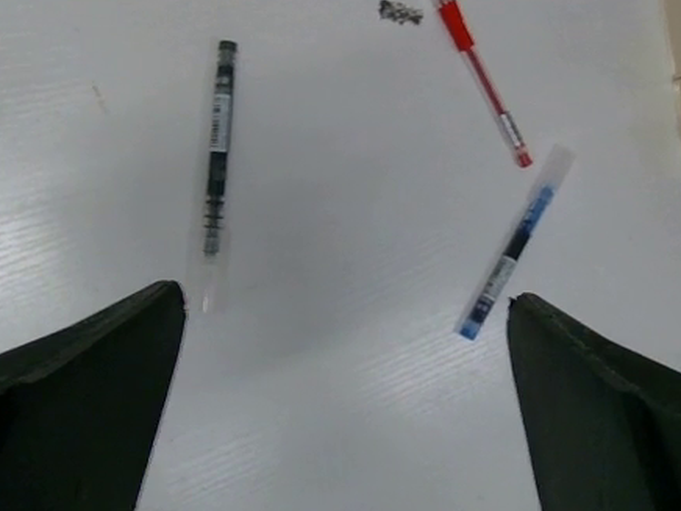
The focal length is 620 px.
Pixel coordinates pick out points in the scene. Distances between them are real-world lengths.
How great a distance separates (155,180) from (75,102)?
0.171 feet

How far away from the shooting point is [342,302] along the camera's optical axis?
356 millimetres

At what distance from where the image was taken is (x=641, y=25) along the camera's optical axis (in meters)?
0.42

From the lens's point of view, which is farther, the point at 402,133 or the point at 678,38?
the point at 678,38

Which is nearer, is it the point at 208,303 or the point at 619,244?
the point at 208,303

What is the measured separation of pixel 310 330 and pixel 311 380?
2.9cm

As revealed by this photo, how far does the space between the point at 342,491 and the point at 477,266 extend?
0.519ft

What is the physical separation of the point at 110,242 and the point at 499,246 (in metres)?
0.23

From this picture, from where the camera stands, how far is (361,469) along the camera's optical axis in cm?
36.9

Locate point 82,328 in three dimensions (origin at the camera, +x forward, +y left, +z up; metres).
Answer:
(0.114, 0.047, -0.013)

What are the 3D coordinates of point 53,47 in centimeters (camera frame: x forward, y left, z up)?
(29.3, 13.6, 9.9)

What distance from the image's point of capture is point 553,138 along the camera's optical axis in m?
0.40

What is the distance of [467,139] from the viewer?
0.38 meters

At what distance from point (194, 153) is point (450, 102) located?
0.514ft

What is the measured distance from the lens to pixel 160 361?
0.14 meters

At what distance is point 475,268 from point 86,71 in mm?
246

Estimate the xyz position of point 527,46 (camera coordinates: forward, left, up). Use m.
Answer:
(0.385, -0.120, 0.135)

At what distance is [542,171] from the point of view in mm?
397

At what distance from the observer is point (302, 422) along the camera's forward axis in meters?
0.35

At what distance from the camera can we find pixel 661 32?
423 millimetres

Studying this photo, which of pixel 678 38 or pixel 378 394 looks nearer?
pixel 378 394

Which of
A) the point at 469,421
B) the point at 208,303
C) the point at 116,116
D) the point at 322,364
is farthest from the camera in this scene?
the point at 469,421

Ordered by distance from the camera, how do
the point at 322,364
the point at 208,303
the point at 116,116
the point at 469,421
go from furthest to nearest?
the point at 469,421, the point at 322,364, the point at 208,303, the point at 116,116
